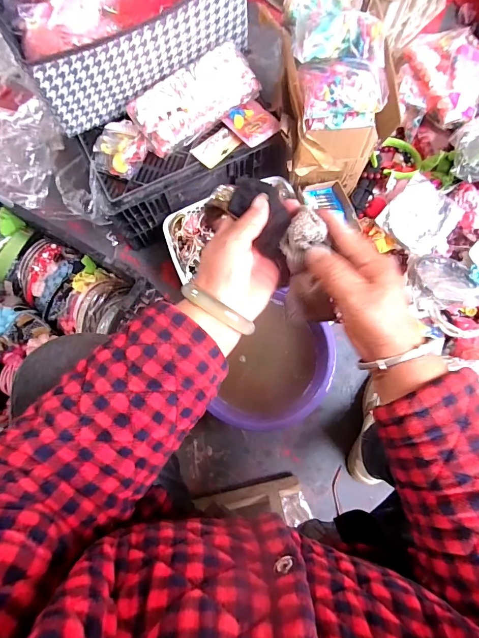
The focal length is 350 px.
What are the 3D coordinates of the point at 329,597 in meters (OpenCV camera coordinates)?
(0.056, 0.172, 0.217)

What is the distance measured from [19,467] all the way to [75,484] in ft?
0.129

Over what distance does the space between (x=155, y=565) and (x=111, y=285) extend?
559mm

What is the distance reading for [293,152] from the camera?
25.94 inches

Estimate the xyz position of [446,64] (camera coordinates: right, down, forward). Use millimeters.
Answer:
(486, -597, 823)

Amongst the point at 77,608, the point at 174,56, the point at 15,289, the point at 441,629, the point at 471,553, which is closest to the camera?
the point at 77,608

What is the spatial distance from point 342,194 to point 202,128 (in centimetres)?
31.9

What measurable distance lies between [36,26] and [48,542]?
28.34 inches

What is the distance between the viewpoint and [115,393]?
0.265m

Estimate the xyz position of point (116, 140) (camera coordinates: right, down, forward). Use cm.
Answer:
(-23.1, -33.6, 66.0)

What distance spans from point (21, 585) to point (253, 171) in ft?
2.553

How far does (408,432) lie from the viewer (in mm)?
265

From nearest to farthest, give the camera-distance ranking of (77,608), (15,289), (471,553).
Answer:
1. (77,608)
2. (471,553)
3. (15,289)

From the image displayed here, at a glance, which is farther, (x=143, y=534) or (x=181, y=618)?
(x=143, y=534)

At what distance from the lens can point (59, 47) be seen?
56.5 cm

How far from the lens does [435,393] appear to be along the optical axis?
0.833 ft

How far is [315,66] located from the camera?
0.591 metres

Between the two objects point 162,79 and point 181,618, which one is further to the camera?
point 162,79

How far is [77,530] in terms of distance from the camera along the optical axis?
0.819ft

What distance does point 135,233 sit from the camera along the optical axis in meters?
0.777

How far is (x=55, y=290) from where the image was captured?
0.671m

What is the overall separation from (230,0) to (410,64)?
480 millimetres

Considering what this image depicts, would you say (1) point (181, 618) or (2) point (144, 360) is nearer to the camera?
(1) point (181, 618)
